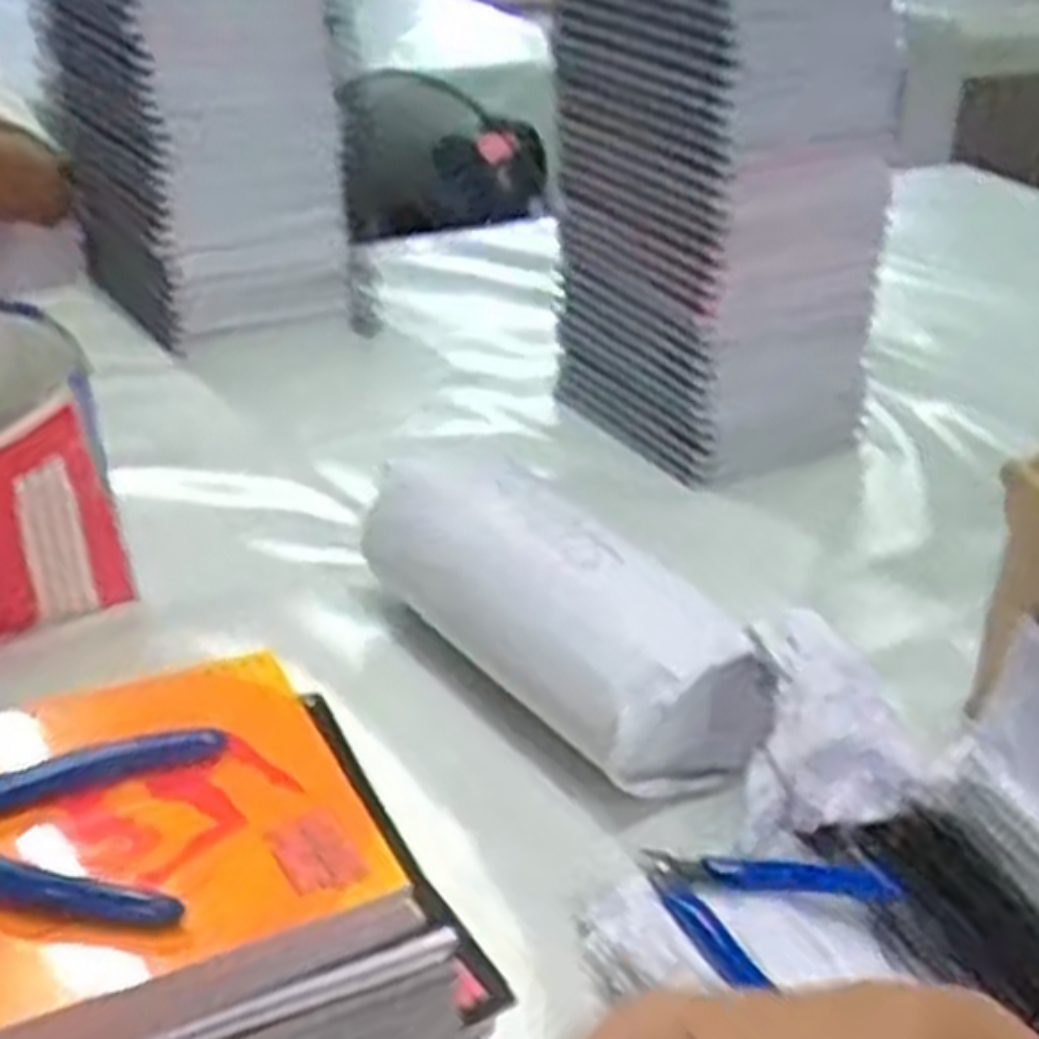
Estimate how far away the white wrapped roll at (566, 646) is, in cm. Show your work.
Edge pixels: (395, 462), (745, 765)
Real span ≈ 25.0 cm
Apparent span = sqrt((745 - 395)^2 + (765 - 462)^2) = 463 px
Focal length ≈ 1400 px
Depth = focal length * real span / apparent span = 1400 * 25.0 / 463 = 75.6 cm
